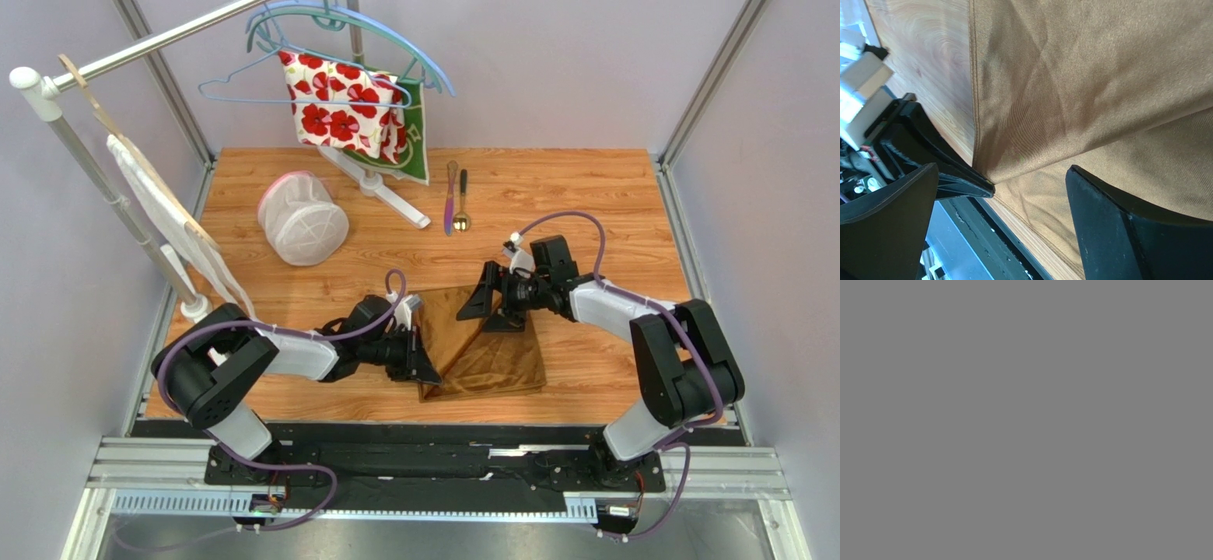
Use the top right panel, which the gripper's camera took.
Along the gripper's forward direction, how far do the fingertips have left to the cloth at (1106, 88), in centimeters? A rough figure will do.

3 centimeters

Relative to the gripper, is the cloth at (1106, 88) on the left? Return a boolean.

false

